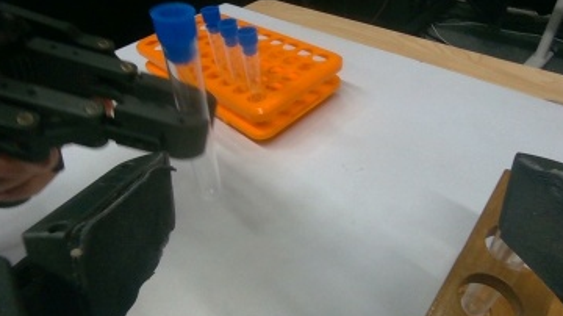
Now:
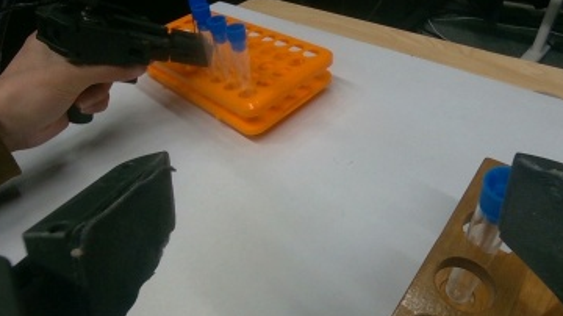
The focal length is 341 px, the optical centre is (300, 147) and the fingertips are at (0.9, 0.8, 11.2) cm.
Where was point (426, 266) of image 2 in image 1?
[449, 283]
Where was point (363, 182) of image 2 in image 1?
[374, 190]
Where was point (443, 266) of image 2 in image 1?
[466, 282]
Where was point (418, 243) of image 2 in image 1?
[431, 254]
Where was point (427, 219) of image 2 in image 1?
[441, 230]
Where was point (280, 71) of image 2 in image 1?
[289, 75]
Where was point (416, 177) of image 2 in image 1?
[429, 186]
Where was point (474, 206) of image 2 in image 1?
[496, 220]
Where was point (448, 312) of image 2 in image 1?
out of view
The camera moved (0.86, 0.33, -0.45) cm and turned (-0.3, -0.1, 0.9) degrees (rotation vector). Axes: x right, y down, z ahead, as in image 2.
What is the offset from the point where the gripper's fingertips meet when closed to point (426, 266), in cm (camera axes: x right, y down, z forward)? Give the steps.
Match in image 1: (449, 283)
Lens distortion: small
With the camera's turn undone = (449, 283) rotated by (0.3, 0.1, -0.9) degrees = (452, 279)
Parallax in x = 452 - 426 = 26 px
Pixels from centre = 452 - 300 = 152 px
Depth = (focal length * move right - pixels from centre * move ahead) / parallax = (341 * 0.86 - 152 * (-0.45)) / 26 = (293.26 - (-68.4)) / 26 = 361.66 / 26 = 13.9 cm
Right of the camera = (x - centre x) * depth / focal length = (426 - 300) * 13.9 / 341 = 5.1 cm
Down from the camera = (y - centre y) * depth / focal length = (266 - 147) * 13.9 / 341 = 4.9 cm
From the fingertips = (right, down, depth) - fingertips = (5.1, 4.9, 13.9) - (0.9, 0.8, 11.2) = (4.2, 4.1, 2.7) cm
Is that point where the fingertips would close? no
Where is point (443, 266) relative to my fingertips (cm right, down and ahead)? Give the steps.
Match in image 1: (466, 282)
Lens distortion: small
With the camera's turn undone = (466, 282) rotated by (0.3, 0.1, -0.9) degrees = (468, 277)
Parallax in x = 468 - 443 = 25 px
Pixels from centre = 468 - 300 = 168 px
Depth = (focal length * move right - pixels from centre * move ahead) / parallax = (341 * 0.86 - 168 * (-0.45)) / 25 = (293.26 - (-75.6)) / 25 = 368.86 / 25 = 14.8 cm
Right of the camera = (x - centre x) * depth / focal length = (443 - 300) * 14.8 / 341 = 6.2 cm
Down from the camera = (y - centre y) * depth / focal length = (266 - 147) * 14.8 / 341 = 5.2 cm
From the fingertips = (right, down, depth) - fingertips = (6.2, 5.2, 14.8) - (0.9, 0.8, 11.2) = (5.3, 4.4, 3.6) cm
Is that point where the fingertips would close? no
